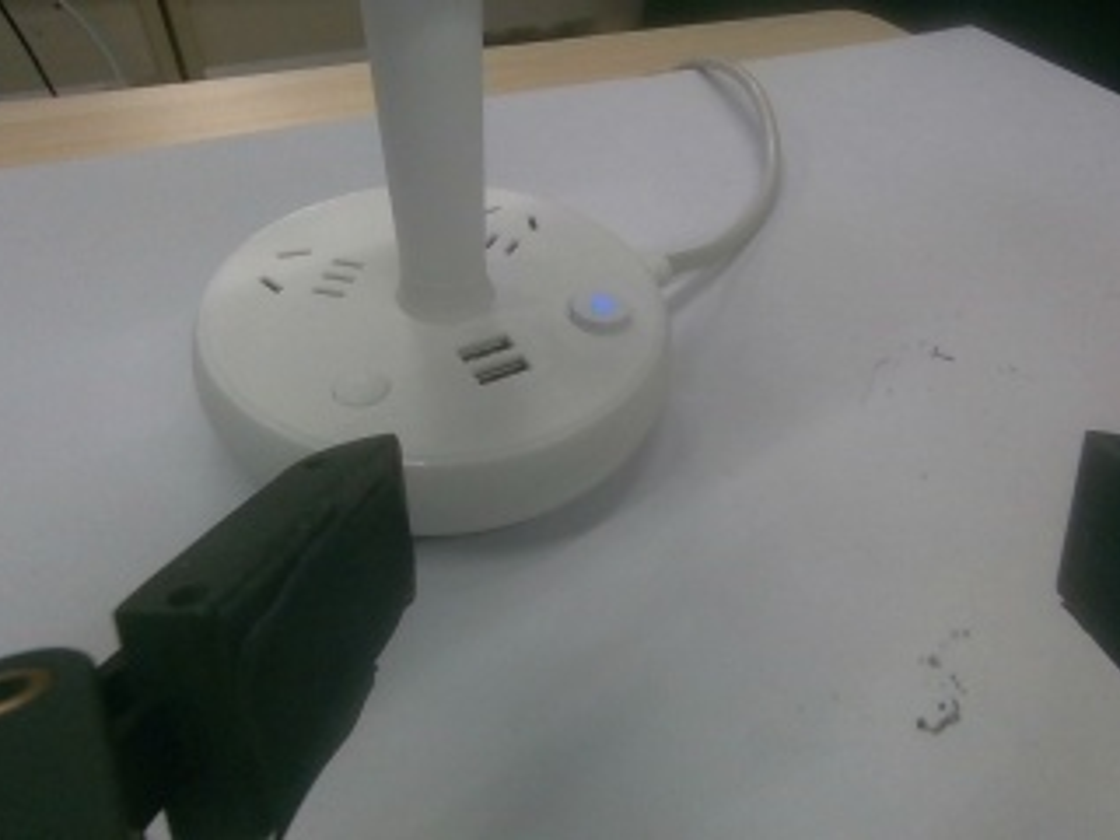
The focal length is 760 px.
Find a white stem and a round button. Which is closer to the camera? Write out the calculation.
White stem: at (400, 54), depth: about 14.2 cm
Round button: at (358, 390), depth: about 16.6 cm
Depths: 14.2 < 16.6
Closer to the camera: white stem
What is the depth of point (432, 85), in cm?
14.8
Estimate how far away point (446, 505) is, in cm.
16.5
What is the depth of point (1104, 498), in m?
0.074
